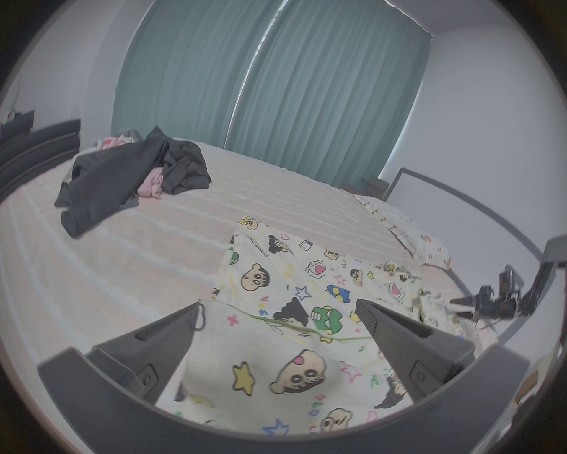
Is the spot at pixel column 163, row 165 more in the foreground than the spot at pixel column 314, row 134?
yes

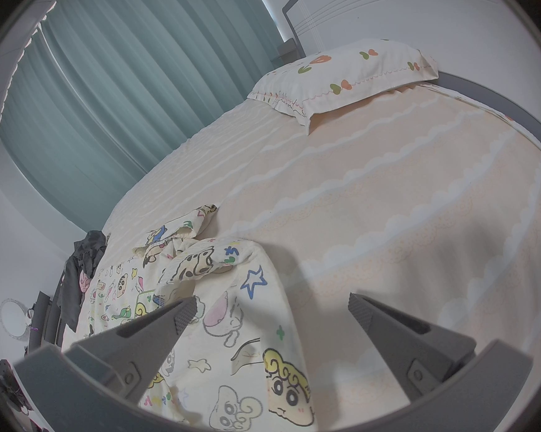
Is the spot at pixel column 285, row 253 more in the foreground than the spot at pixel column 310, row 110?
yes

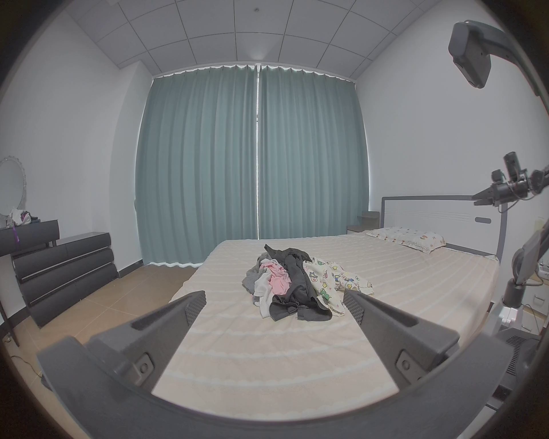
Is the spot at pixel column 299, row 255 more in the foreground than the spot at pixel column 198, row 157?
yes

